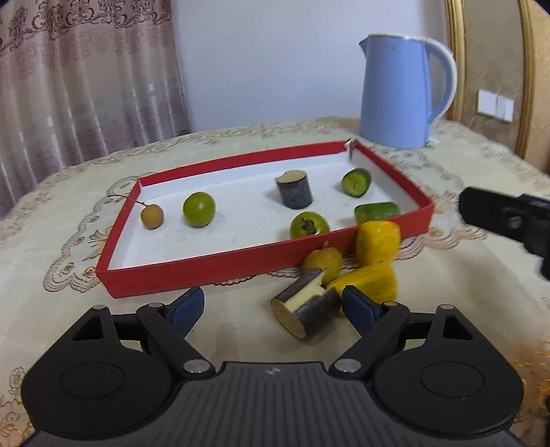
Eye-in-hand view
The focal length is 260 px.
### Could you estimate how far the surface at x=223, y=95 is from the camera, in cm? Round it. Answer in a sentence.
It's 116 centimeters away.

### Depth of the surface at x=252, y=37 from the viewer, in cm? Round it. Tell me briefly.
Approximately 96 centimeters.

### Let me know the depth of the surface at x=341, y=394. Report lengths in cm. Round it. Answer in a sentence.
I'd estimate 5 centimeters.

### So which is further, the surface at x=171, y=55 or the surface at x=76, y=193? Tell me briefly.
The surface at x=171, y=55, by depth.

### Estimate the camera's range to the surface at x=375, y=189. Report lengths in cm. Round it. Tell me briefly.
Around 31 centimeters.

### how far away is the surface at x=173, y=84 from the camera in this shot
Report lengths in cm. Round it. Answer in a sentence.
I'd estimate 113 centimeters.

### What's the spatial distance between the surface at x=252, y=37 and the surface at x=76, y=193, in cm? Round it. Answer in a sentence.
It's about 103 centimeters.

